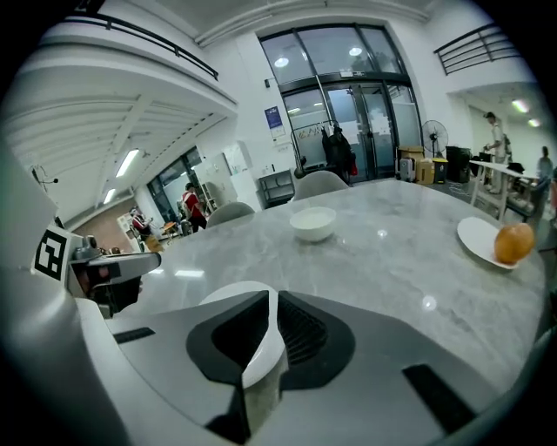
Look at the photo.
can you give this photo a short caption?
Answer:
robot gripper in a bright, high-ceilinged room
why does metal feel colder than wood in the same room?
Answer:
metal conducts heat away from your skin faster than wood does.
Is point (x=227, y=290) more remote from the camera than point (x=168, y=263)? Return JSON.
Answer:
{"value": false}
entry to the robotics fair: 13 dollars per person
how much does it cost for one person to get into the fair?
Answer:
13 dollars
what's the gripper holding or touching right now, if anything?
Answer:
a smooth white object, maybe a spoon
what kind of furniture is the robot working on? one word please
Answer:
table
